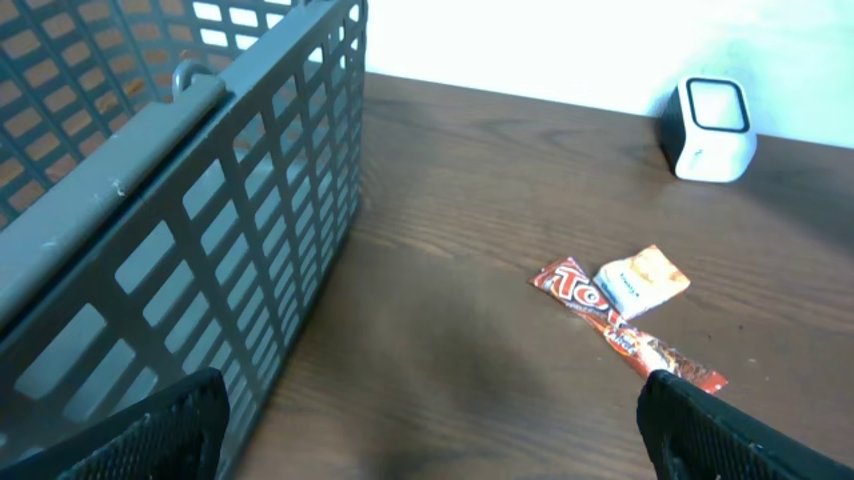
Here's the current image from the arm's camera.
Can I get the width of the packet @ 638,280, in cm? 4.9 centimetres
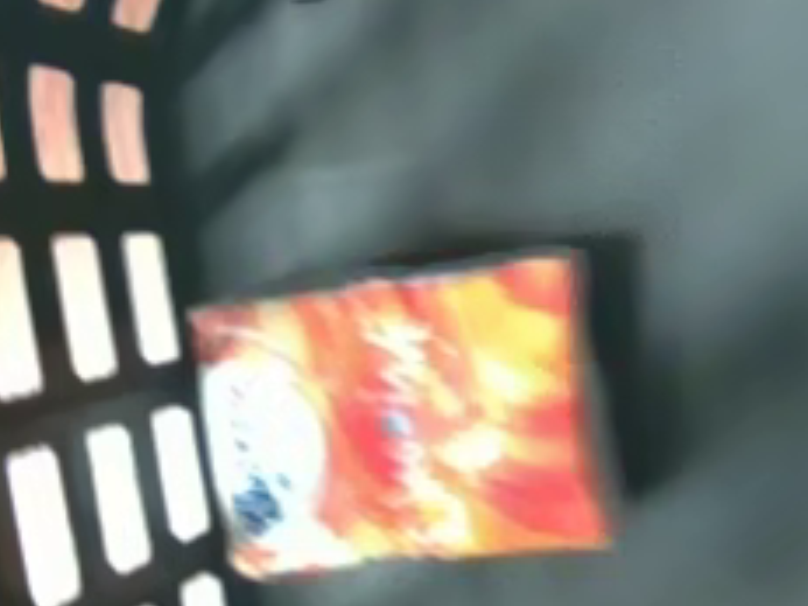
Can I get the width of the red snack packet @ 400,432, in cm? 7.0 centimetres
